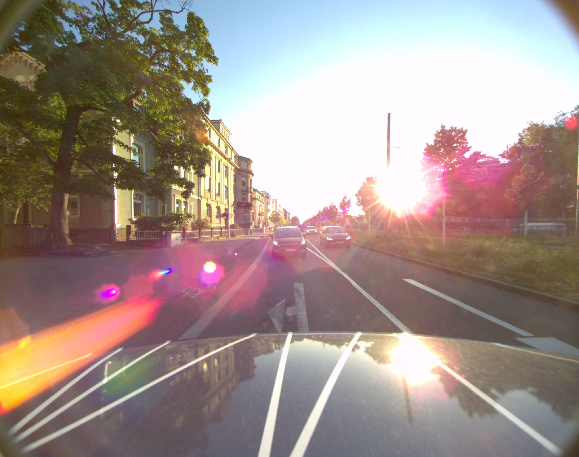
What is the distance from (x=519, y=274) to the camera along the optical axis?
5971 millimetres

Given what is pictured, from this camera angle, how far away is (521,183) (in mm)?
18206

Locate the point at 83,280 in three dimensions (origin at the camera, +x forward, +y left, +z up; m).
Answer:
(6.15, 6.27, -1.50)

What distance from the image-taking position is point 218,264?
390 inches

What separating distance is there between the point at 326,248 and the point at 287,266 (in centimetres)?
682

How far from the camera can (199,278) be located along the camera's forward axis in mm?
7038

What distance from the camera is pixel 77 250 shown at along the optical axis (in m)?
9.25

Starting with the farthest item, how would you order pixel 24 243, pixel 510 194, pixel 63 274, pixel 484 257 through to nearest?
pixel 510 194, pixel 24 243, pixel 484 257, pixel 63 274

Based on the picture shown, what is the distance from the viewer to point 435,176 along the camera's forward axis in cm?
965

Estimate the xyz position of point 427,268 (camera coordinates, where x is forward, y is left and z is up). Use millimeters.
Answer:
(7122, -4789, -1309)

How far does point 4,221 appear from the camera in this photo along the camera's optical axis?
13929 mm

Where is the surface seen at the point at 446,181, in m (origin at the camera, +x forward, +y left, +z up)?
(9.30, -7.11, 2.28)

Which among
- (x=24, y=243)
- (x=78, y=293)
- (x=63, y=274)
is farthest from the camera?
(x=24, y=243)

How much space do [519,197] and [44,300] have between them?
30.4m

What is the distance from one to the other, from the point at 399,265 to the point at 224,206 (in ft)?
102

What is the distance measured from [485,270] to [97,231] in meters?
20.4

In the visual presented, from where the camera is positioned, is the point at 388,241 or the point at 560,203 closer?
the point at 388,241

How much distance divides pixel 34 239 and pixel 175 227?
771cm

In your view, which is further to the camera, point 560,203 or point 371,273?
point 560,203

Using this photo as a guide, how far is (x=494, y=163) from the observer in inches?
2591

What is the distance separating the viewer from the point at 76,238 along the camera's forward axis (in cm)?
1362

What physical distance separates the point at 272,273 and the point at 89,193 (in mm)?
8781

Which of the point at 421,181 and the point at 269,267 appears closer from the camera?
the point at 269,267
